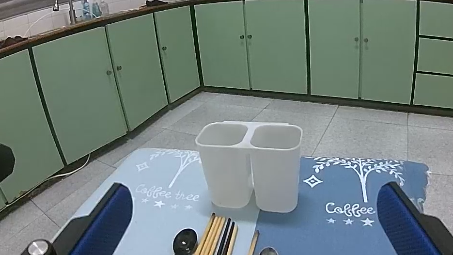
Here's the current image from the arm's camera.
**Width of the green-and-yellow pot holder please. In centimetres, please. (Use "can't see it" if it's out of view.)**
can't see it

